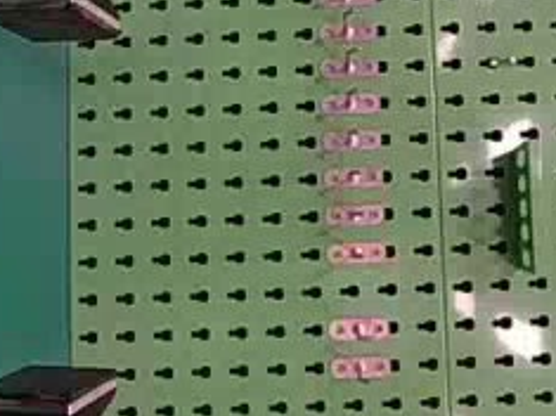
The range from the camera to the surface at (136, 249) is 720 mm.
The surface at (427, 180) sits 681 mm from the camera.
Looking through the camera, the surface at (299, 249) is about 685 mm away.
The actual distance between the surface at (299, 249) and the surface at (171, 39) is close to 337 mm.
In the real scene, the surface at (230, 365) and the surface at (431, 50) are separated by 500 mm, point to point.
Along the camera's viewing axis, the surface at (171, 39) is 724 mm out.
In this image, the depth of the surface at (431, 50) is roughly 667 mm.
